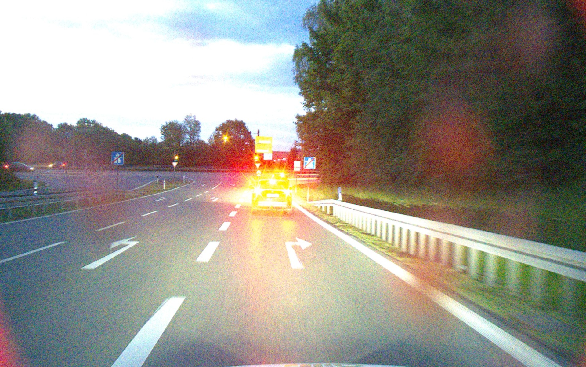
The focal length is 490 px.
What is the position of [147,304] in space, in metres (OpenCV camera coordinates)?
(-1.88, 1.47, 6.16)

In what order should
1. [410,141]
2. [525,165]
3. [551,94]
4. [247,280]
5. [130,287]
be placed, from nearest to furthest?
[130,287]
[247,280]
[551,94]
[525,165]
[410,141]

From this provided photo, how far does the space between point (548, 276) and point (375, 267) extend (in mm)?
2877

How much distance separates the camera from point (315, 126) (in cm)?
4154

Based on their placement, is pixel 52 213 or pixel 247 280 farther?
pixel 52 213

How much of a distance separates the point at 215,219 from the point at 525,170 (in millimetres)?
12103

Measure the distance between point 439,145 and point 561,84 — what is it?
6.31 meters

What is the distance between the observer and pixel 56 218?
19749mm

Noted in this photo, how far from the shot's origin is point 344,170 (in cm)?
3734

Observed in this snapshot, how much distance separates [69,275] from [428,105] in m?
14.9

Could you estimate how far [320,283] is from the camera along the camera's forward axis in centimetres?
754

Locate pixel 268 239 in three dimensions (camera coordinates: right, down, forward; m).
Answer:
(-0.78, 1.51, 13.26)

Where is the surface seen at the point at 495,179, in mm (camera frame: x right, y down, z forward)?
(5501, -22, 13698)

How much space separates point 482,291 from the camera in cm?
711

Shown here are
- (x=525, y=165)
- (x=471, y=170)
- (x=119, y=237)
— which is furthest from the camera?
(x=471, y=170)

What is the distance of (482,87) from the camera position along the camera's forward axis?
43.5 ft

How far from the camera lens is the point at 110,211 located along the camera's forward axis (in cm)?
2406

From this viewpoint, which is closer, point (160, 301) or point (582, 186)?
point (160, 301)

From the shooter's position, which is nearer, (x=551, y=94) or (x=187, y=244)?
(x=551, y=94)

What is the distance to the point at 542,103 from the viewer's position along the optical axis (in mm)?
10596

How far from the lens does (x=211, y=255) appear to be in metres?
10.3

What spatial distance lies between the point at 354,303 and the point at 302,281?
1.44m

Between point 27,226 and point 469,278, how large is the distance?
47.9 feet
